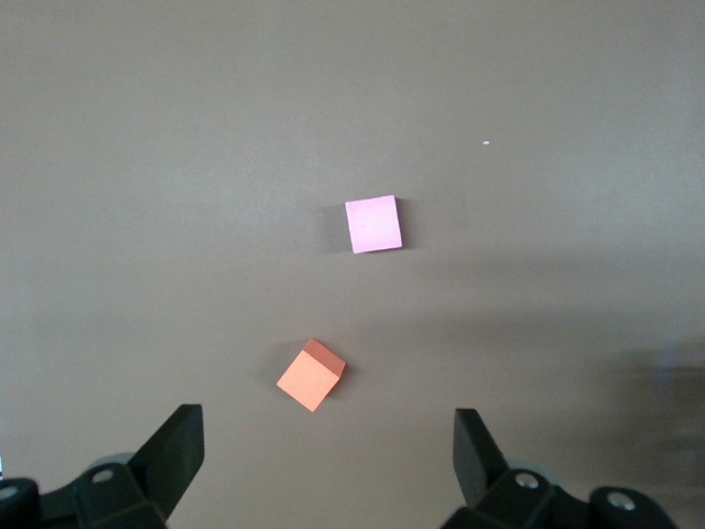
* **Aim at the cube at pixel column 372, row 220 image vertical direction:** Up.
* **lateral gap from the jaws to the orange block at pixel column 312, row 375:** Left: 4.6 cm.
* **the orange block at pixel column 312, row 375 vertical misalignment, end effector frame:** Down: 10.5 cm.
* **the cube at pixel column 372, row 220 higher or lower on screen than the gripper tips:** Higher.
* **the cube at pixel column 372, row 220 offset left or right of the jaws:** Right: 3.0 cm.
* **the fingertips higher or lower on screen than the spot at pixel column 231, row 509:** Higher.
